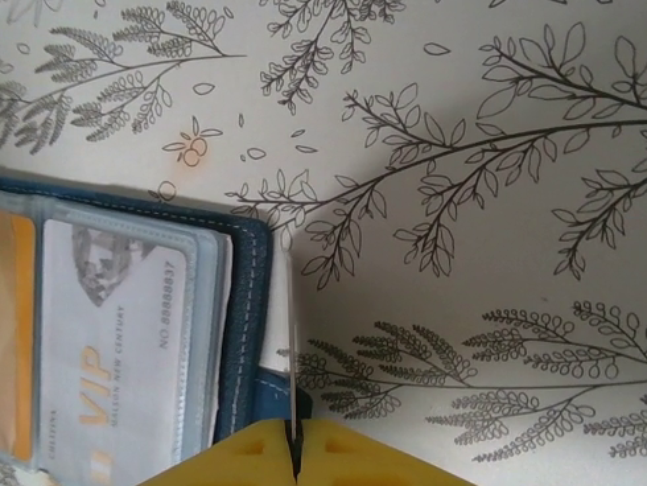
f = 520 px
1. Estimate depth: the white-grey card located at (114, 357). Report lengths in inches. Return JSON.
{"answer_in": 5.8}
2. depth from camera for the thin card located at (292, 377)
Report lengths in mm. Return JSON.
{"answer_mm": 125}
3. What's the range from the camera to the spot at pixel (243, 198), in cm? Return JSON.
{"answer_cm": 13.8}
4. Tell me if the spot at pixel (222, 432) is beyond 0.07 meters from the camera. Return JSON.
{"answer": true}
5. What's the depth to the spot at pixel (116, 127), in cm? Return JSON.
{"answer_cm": 15.0}
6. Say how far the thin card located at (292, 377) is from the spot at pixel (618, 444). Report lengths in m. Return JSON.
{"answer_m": 0.072}
